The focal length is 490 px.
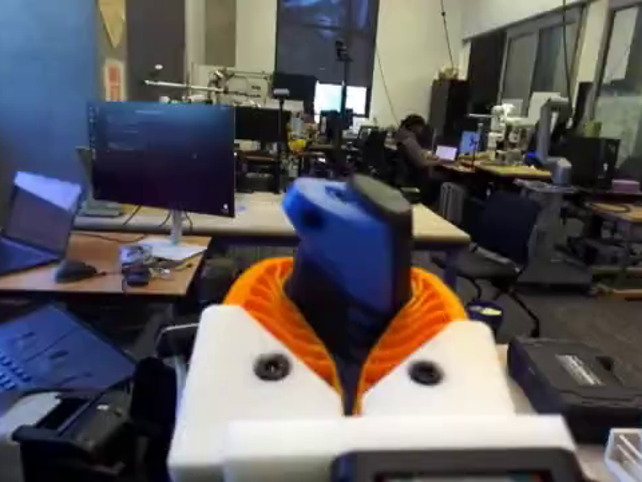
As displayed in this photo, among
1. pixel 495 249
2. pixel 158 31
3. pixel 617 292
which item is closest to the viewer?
pixel 495 249

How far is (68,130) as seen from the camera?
9.641 ft

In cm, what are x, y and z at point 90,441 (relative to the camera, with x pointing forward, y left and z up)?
(34.0, 15.6, -13.6)

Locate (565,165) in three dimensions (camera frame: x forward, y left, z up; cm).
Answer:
(425.0, -216.9, 67.3)

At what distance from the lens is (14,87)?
2.886m

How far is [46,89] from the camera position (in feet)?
9.482

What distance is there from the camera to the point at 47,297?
3.885 ft

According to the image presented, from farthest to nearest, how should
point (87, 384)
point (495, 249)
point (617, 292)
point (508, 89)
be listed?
point (508, 89)
point (617, 292)
point (495, 249)
point (87, 384)

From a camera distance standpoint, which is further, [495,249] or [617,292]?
[617,292]

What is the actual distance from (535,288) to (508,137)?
2205 mm

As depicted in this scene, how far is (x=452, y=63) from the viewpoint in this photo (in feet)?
22.003

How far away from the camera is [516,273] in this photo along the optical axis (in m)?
2.406

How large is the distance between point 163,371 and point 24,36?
3.195m

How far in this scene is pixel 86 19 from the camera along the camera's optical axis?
282.4 cm

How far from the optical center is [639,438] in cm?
64.8

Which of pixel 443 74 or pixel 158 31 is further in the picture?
pixel 443 74

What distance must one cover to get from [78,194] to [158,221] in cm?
32.2

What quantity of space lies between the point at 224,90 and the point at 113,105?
163.59 inches

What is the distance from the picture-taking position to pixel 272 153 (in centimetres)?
452.8

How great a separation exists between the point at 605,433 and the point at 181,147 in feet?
4.302

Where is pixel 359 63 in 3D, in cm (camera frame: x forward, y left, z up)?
(647.8, -51.0, 236.8)

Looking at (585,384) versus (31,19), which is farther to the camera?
(31,19)

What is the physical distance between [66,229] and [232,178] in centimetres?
51.2
